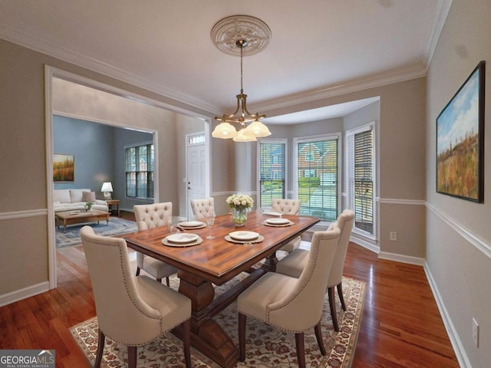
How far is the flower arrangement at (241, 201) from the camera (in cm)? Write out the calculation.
Edges: (226, 201), (253, 201)
Real size ≈ 27.9 cm
Size in pixels = 253 − 226 = 27 px
Focal length ≈ 220 px
Depth = focal length × real size / size in pixels = 220 × 27.9 / 27 = 227.3 cm
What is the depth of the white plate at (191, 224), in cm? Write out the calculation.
Edges: (177, 224), (206, 224)
Real size ≈ 30.2 cm
Size in pixels = 206 − 177 = 29 px
Depth = focal length × real size / size in pixels = 220 × 30.2 / 29 = 229.1 cm
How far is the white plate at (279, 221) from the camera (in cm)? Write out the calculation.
Edges: (264, 221), (290, 221)
Real size ≈ 27.5 cm
Size in pixels = 290 − 264 = 26 px
Depth = focal length × real size / size in pixels = 220 × 27.5 / 26 = 232.7 cm
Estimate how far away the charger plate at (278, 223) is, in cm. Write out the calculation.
Edges: (262, 223), (294, 223)
Real size ≈ 33.0 cm
Size in pixels = 294 − 262 = 32 px
Depth = focal length × real size / size in pixels = 220 × 33.0 / 32 = 226.9 cm
